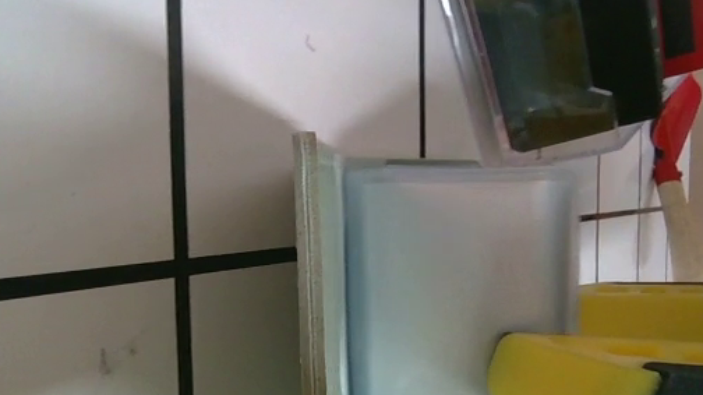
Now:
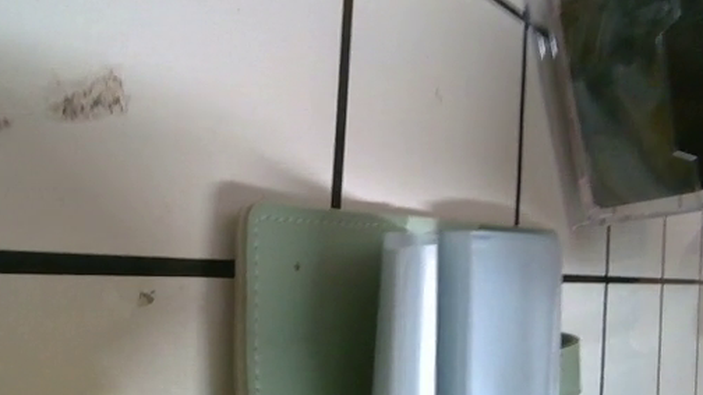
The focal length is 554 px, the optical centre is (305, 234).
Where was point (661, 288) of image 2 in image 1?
[597, 223]
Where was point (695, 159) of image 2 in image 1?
[610, 95]
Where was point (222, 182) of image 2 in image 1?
[6, 184]
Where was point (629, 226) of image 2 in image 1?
[558, 164]
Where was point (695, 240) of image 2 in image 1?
[634, 170]
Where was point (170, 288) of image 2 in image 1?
out of view
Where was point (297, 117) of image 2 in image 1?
[111, 92]
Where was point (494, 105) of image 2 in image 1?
[385, 49]
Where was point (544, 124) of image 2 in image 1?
[451, 65]
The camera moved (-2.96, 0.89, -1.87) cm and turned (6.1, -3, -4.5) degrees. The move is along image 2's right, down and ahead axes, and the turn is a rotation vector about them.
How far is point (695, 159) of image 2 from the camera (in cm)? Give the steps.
Same point in image 1: (610, 95)
Lens distortion: small
Corrected for the turn = (610, 95) rotated by (-6.1, 3, 4.5) degrees = (651, 178)
Shift in x = 651 − 695 = -44 px
Pixels from centre = 651 − 305 = 346 px
Depth = (focal length × move right − pixels from centre × move ahead) / shift = (554 × (-2.96) − 346 × (-1.87)) / (-44) = (-1639.84 − (-647.02)) / (-44) = -992.82 / (-44) = 22.6 cm
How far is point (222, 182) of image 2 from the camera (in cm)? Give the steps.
Same point in image 1: (6, 184)
Lens distortion: small
Corrected for the turn = (6, 184) rotated by (-6.1, 3, 4.5) degrees = (46, 222)
Shift in x = 46 − 222 = -176 px
Pixels from centre = 46 − 305 = -259 px
Depth = (focal length × move right − pixels from centre × move ahead) / shift = (554 × (-2.96) − (-259) × (-1.87)) / (-176) = (-1639.84 − 484.33) / (-176) = -2124.17 / (-176) = 12.1 cm
